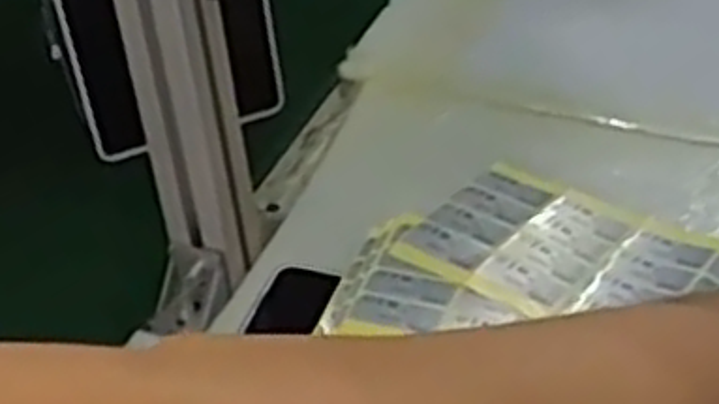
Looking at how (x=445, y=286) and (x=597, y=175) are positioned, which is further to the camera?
(x=597, y=175)

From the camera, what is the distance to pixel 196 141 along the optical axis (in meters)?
0.695

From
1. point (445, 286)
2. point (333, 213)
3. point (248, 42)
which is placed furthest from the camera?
point (248, 42)

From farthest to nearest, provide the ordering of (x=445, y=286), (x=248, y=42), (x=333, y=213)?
(x=248, y=42) > (x=333, y=213) > (x=445, y=286)

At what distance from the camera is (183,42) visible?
654mm

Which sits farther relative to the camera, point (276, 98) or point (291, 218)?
point (276, 98)

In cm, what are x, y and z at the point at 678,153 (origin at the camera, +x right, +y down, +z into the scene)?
(21.7, -3.3, 82.6)

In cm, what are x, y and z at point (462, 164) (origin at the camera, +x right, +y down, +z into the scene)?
(6.9, -2.5, 82.0)

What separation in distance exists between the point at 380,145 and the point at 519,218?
0.121m

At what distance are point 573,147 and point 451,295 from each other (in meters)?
0.165

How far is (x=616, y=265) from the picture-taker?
733 mm

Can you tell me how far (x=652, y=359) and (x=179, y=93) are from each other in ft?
1.743

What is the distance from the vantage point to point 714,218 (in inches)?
29.96

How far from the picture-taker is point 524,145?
82.7 cm

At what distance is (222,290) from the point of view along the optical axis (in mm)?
750

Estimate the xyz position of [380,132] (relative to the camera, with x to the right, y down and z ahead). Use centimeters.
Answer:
(1.4, -4.9, 85.4)

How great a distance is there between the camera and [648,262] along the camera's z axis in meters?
0.731

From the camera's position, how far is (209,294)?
0.749m

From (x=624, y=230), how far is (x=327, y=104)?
0.274 m

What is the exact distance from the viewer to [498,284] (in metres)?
0.723

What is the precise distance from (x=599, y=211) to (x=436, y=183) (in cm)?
11.0

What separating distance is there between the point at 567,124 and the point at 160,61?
0.307m

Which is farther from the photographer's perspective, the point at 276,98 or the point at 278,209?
the point at 276,98
